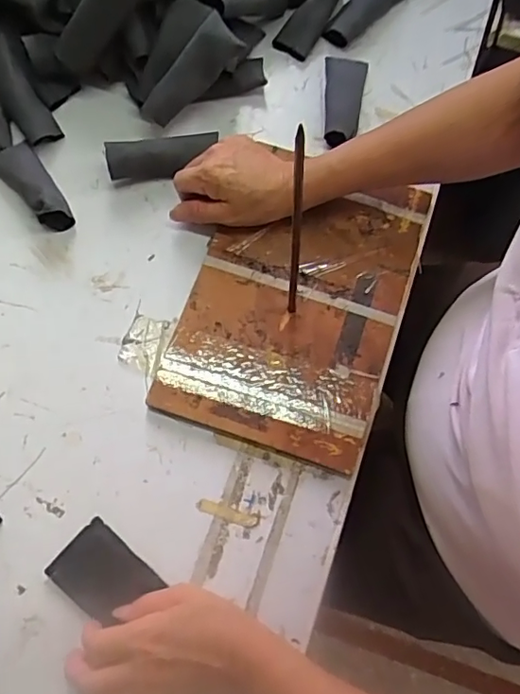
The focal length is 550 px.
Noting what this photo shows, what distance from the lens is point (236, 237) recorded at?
1.651 feet

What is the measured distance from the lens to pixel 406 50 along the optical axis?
1.892 ft

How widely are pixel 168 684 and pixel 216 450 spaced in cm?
16.8

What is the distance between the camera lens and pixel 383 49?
22.66 inches

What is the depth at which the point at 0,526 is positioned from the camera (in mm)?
440

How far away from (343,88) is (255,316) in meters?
0.256

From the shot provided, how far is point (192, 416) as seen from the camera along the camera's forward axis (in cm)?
45.7

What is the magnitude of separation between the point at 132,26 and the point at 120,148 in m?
0.114

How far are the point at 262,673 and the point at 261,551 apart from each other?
0.089 meters

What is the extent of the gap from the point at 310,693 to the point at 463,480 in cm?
18.4

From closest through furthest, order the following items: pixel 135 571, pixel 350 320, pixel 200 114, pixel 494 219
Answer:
pixel 135 571 → pixel 350 320 → pixel 200 114 → pixel 494 219

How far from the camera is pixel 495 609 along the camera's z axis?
1.451 ft

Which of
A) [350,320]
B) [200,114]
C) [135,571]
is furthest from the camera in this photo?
[200,114]

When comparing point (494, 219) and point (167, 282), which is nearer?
point (167, 282)

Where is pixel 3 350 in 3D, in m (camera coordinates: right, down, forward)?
(-0.225, 0.003, 0.484)

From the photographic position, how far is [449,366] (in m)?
0.451

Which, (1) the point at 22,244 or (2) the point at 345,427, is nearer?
(2) the point at 345,427

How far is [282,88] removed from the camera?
561 mm

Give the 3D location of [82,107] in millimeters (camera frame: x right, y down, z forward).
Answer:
(-179, -242, 559)

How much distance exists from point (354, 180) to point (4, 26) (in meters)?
0.391

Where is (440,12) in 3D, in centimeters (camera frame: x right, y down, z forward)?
(19.3, -35.8, 59.2)

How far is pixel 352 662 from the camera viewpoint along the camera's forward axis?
1107mm
